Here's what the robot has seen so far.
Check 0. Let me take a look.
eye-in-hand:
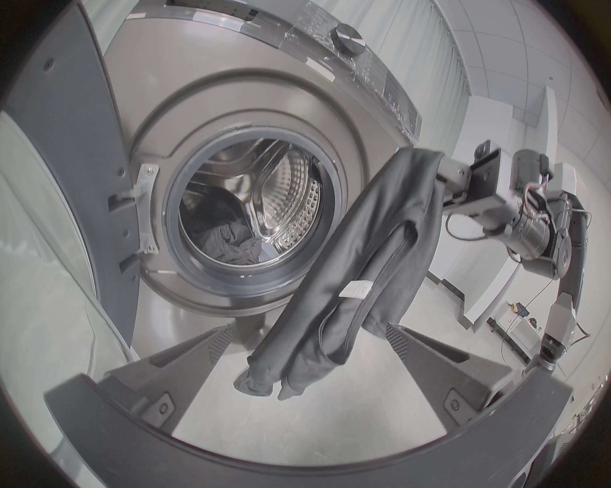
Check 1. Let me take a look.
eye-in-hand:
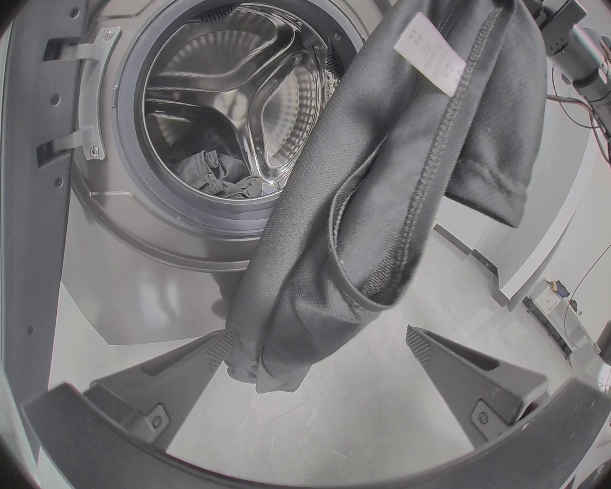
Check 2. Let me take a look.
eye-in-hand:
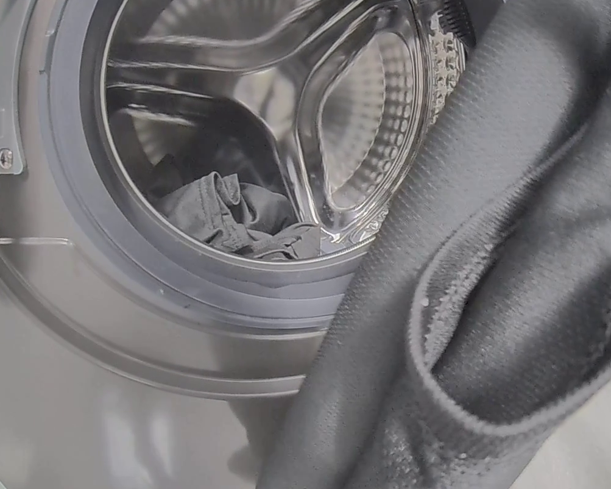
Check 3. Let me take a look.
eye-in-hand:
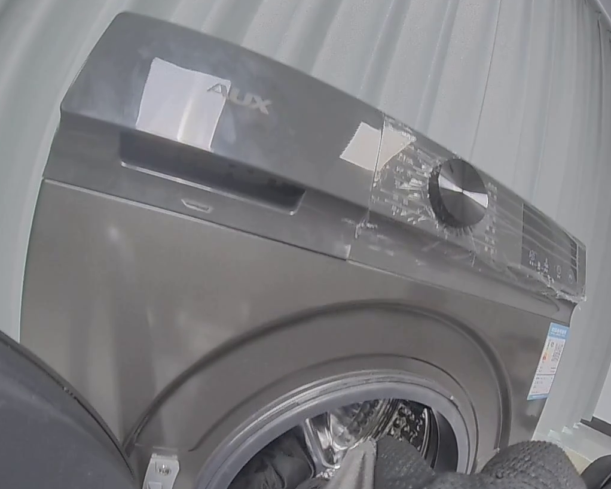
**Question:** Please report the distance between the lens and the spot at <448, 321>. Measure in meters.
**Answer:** ~0.267 metres

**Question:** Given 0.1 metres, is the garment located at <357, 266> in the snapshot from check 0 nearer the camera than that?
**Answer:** no

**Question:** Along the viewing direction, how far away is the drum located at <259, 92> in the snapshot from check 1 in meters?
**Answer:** ~0.356 metres

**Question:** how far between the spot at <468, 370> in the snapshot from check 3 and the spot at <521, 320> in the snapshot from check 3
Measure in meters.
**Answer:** ~0.091 metres

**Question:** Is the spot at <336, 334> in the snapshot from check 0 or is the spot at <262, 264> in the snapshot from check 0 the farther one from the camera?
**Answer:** the spot at <262, 264> in the snapshot from check 0

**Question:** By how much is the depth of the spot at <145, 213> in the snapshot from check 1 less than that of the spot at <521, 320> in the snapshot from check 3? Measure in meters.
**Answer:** 0.114 metres

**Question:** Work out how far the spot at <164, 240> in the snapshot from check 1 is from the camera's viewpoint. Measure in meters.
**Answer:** ~0.208 metres

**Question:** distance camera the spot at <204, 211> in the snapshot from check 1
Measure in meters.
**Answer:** ~0.231 metres

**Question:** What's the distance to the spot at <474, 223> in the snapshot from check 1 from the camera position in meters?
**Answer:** ~1.649 metres

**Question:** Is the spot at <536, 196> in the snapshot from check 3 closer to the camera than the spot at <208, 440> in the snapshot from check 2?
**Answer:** no

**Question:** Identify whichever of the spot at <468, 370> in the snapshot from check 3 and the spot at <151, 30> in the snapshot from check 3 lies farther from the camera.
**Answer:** the spot at <468, 370> in the snapshot from check 3

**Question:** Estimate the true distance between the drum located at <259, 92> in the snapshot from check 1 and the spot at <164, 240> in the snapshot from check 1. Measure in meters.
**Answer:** ~0.390 metres

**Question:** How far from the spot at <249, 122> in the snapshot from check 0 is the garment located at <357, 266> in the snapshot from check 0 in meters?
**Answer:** ~0.220 metres

